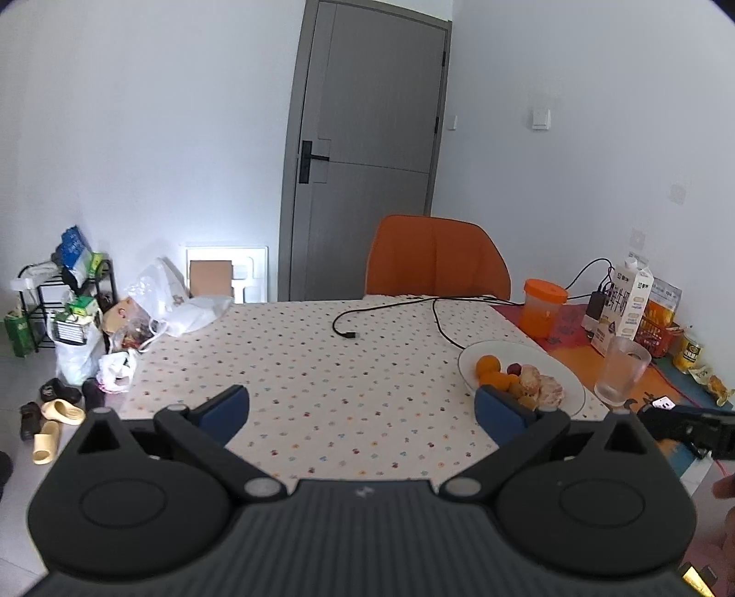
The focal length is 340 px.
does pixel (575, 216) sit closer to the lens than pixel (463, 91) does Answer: yes
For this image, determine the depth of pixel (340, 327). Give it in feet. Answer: 2 feet
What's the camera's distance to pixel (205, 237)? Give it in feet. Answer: 6 feet
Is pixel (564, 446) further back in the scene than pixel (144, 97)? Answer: no
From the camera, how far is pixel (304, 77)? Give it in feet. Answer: 5 feet
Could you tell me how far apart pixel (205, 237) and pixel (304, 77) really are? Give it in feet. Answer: 3 feet
